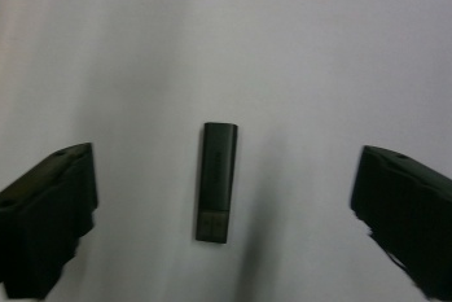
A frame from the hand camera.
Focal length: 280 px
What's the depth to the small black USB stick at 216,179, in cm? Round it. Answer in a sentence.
The distance from the camera to the small black USB stick at 216,179 is 14 cm.
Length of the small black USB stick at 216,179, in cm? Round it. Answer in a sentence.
Lengthwise, the small black USB stick at 216,179 comes in at around 6 cm.
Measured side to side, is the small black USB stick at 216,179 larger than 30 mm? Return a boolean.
False
